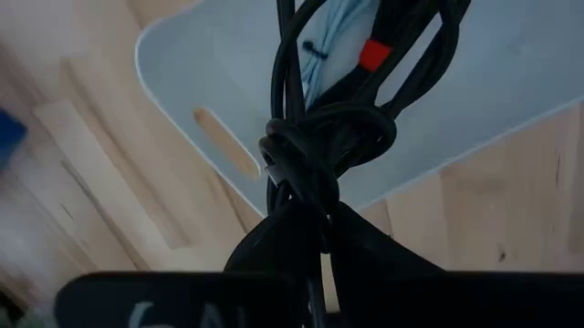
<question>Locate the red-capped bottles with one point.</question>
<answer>No red-capped bottles in this image</answer>
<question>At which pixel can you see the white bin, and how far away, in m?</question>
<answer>(484, 101), 0.207 metres</answer>
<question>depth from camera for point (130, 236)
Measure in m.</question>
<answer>Around 0.312 metres</answer>
